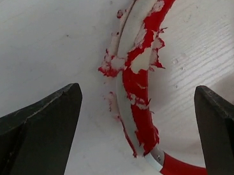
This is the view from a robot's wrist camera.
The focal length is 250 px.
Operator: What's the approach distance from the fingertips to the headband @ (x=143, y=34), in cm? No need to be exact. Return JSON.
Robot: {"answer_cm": 2}
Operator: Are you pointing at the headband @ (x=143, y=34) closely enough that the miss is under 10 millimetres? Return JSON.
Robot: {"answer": false}
